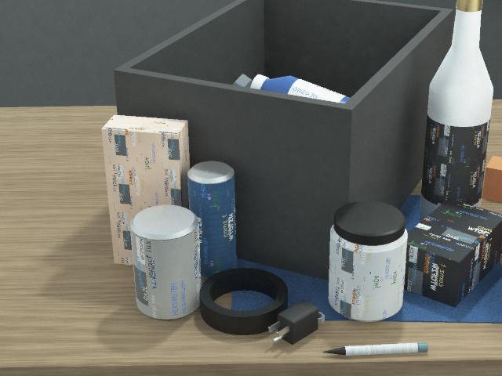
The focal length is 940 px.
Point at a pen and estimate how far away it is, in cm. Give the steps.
Pixel: (380, 348)
Opposite edges: (322, 352), (427, 347)
Apparent span = sqrt((427 - 322)^2 + (352 - 347)^2) = 105 px
Actual span ≈ 10.9 cm
Distance from the camera = focal length * actual span / apparent span = 940 * 10.9 / 105 = 97.6 cm
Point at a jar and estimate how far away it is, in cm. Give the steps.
Pixel: (367, 261)
Opposite edges: (365, 321), (370, 201)
Apparent span = sqrt((370 - 365)^2 + (321 - 201)^2) = 120 px
Actual span ≈ 13.2 cm
Distance from the camera = focal length * actual span / apparent span = 940 * 13.2 / 120 = 103.4 cm
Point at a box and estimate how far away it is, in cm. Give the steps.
Pixel: (143, 171)
Opposite edges: (107, 191), (187, 187)
Apparent span = sqrt((187 - 107)^2 + (191 - 187)^2) = 80 px
Actual span ≈ 9.4 cm
Distance from the camera = focal length * actual span / apparent span = 940 * 9.4 / 80 = 110.5 cm
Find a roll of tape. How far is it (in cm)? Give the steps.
Pixel: (242, 318)
Opposite edges: (200, 301), (287, 301)
Apparent span = 287 - 200 = 87 px
Actual span ≈ 9.5 cm
Distance from the camera = focal length * actual span / apparent span = 940 * 9.5 / 87 = 102.6 cm
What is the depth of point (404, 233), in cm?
100.2
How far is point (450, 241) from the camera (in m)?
1.05
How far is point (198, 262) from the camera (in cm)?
102.4
